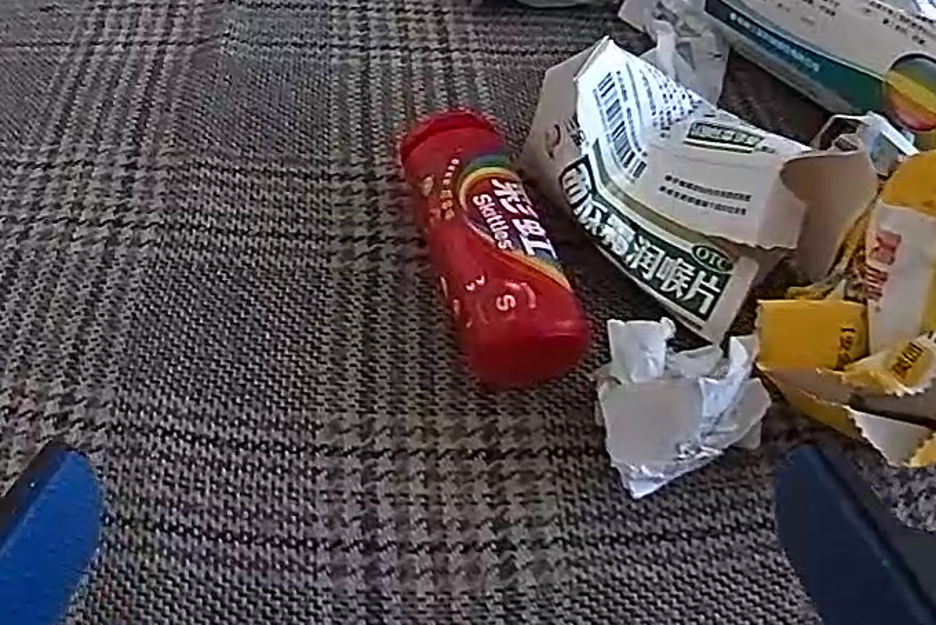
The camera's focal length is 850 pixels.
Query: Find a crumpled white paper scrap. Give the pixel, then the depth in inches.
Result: 677,406, 7.7 inches
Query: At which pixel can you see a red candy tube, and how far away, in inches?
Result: 494,247, 9.4 inches
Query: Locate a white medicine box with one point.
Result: 856,47
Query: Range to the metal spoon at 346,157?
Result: I can't see the metal spoon here.
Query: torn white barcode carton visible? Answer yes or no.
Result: Yes.
